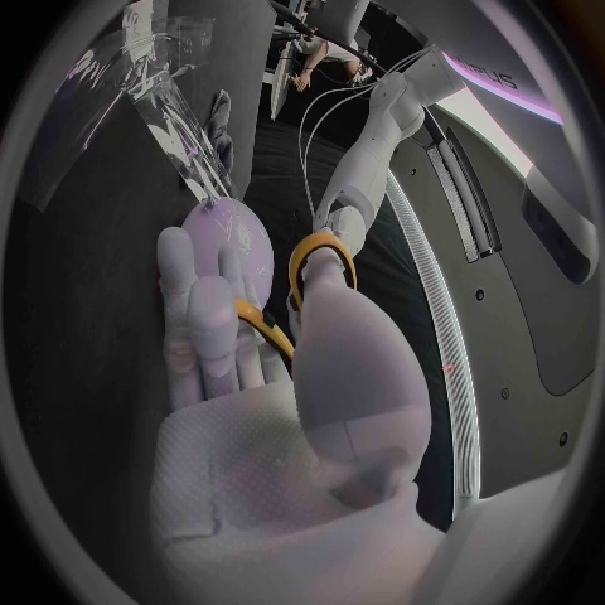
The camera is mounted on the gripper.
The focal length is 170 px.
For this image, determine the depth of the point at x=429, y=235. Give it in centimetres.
Depth: 134.5 cm.
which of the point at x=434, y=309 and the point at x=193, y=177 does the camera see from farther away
The more distant is the point at x=434, y=309.
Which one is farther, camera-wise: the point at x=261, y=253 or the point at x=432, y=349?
Probably the point at x=432, y=349.
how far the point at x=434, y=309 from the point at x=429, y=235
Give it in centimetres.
roughly 59.9 cm
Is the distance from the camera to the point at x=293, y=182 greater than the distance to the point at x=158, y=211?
Yep.
